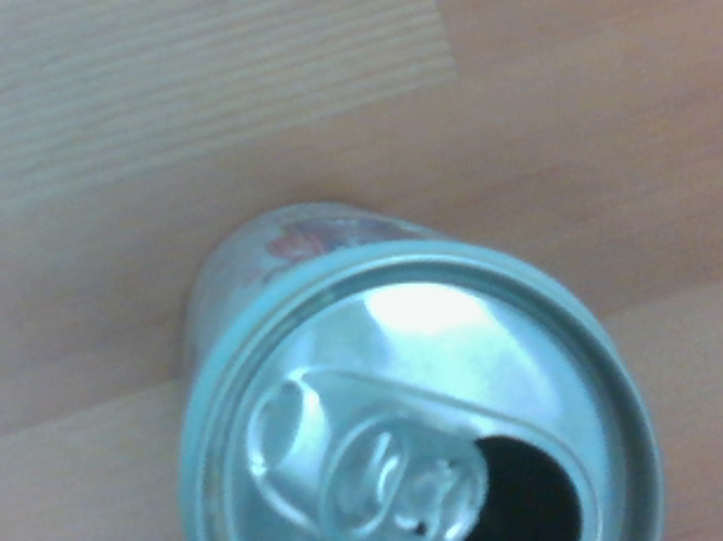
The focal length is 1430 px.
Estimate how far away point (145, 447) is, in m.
0.307
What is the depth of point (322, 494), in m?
0.164
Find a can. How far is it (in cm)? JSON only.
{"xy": [426, 490], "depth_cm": 16.5}
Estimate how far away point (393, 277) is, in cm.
17.4
